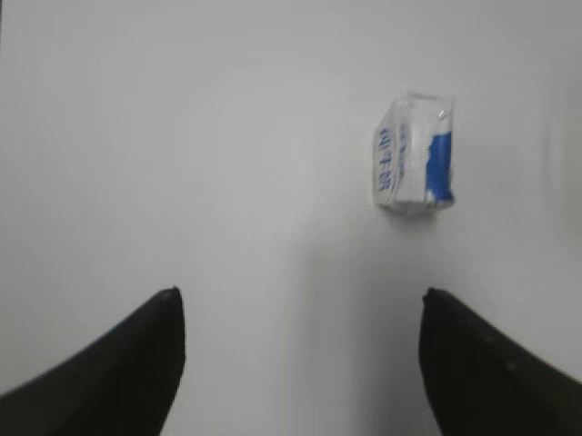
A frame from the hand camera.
From the camera, how far is the surface at 499,58? Tell me briefly.
Approximately 352 millimeters.
So how far is the surface at 499,58 from the surface at 468,314? Tell me briefly.
311 millimeters
Let me check the distance from the surface at 426,272 to the surface at 101,59. Tell me briefly.
329 millimeters
If you stretched a string from the surface at 50,232 straight to the surface at 415,107, how long would it be? Tell me briefly.
About 324 millimeters apart.
Verify: the surface at 468,314 has smaller depth from the camera than the surface at 529,103. Yes or no?
Yes
Depth ordering question: the surface at 101,59 in front of the surface at 415,107 relative to the camera? Yes or no?
No
For this image, determine the depth of the surface at 426,272. Tell me briefly.
About 353 millimeters.
